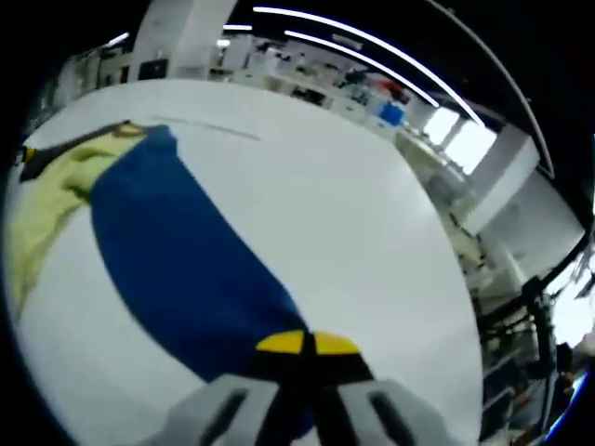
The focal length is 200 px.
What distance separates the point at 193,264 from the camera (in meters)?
0.128

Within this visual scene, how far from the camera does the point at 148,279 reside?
0.349 feet

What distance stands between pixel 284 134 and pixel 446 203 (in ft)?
7.350

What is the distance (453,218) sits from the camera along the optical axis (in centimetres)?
285.7

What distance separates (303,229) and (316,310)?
8.9 centimetres

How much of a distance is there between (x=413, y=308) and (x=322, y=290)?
0.118 metres

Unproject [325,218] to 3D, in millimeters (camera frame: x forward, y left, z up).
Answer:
(232, -26, 27)

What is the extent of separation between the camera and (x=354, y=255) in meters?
0.211

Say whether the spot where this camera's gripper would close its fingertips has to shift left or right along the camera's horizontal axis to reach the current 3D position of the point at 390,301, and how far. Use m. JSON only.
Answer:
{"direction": "right", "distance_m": 0.080}

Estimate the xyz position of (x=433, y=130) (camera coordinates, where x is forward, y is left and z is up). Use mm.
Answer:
(4398, -4073, 3501)

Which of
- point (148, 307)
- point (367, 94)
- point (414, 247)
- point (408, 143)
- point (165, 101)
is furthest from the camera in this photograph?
point (367, 94)

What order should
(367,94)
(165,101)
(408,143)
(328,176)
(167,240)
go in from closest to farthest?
(167,240)
(328,176)
(165,101)
(408,143)
(367,94)

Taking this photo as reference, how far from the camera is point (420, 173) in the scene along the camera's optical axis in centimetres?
208.5

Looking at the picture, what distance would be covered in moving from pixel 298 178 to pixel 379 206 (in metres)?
0.141

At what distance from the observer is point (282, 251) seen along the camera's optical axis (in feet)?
0.590

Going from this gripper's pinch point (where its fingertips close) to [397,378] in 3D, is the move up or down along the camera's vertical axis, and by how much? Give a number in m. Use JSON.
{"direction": "down", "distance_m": 0.071}

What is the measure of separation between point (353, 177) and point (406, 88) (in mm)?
6839

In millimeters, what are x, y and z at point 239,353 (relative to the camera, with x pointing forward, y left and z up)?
(104, 41, -71)

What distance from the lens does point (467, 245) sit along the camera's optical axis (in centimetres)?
259.3

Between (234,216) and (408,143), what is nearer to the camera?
(234,216)

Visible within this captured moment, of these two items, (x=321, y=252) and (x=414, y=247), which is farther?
(x=414, y=247)

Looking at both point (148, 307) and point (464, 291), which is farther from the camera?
point (464, 291)

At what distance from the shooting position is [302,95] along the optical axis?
12.157 ft

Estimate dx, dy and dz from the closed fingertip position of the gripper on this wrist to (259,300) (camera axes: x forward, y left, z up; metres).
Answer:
(0.002, 0.042, 0.014)

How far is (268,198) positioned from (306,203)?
47 mm

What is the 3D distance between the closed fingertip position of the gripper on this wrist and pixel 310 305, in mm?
28

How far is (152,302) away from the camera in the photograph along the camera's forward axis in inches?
3.91
